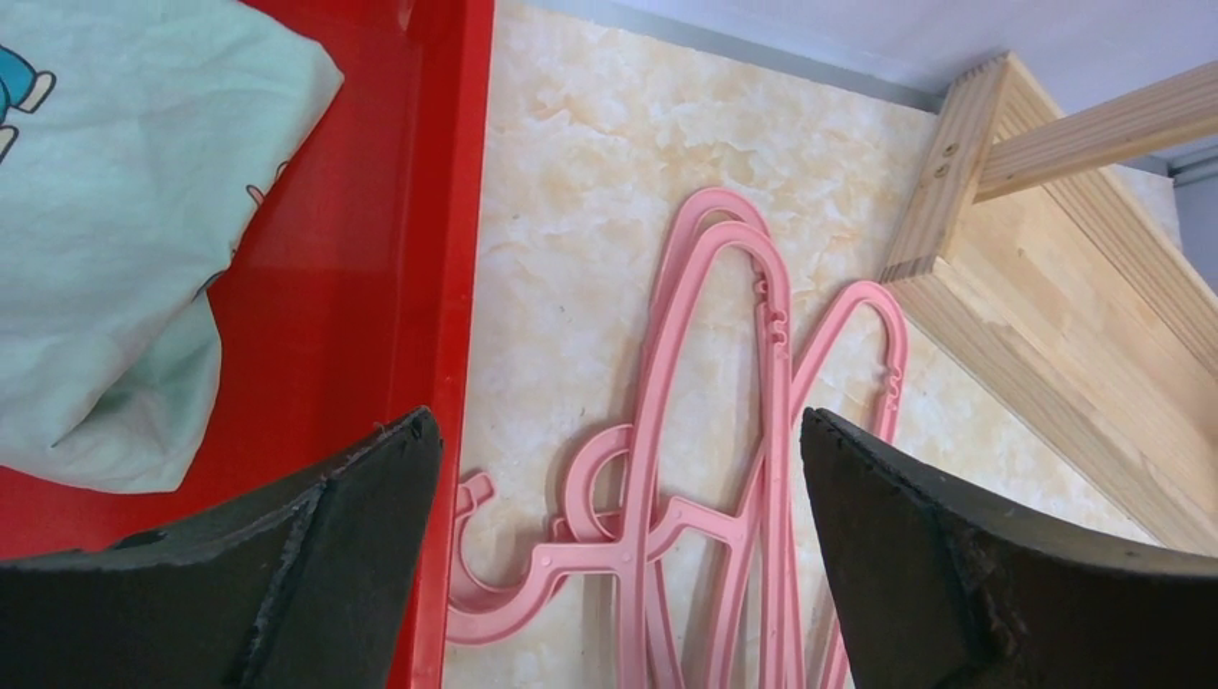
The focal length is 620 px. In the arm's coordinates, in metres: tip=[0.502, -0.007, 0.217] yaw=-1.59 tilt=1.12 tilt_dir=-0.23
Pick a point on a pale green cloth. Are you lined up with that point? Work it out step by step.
Pale green cloth: at (114, 260)
Where the gripper would land if it went straight down: (468, 451)
Gap right in the image ≈ -0.149 m
Gap up in the image ≈ 0.069 m
Image right, in the arm's axes = (cos(yaw), sin(yaw)) = (cos(-1.59), sin(-1.59)) = (-0.019, -1.000)
Image up, in the arm's axes = (-sin(yaw), cos(yaw)) = (1.000, -0.019)
Move = gap right · image right + gap up · image up = -0.149 · (-0.019, -1.000) + 0.069 · (1.000, -0.019) = (0.072, 0.148) m
Goal = tip + move = (0.502, -0.007) + (0.072, 0.148) = (0.574, 0.141) m
Distance to move = √(0.072² + 0.148²) = 0.165 m
Lined up (within 0.02 m)? 0.165 ≥ 0.02, so no
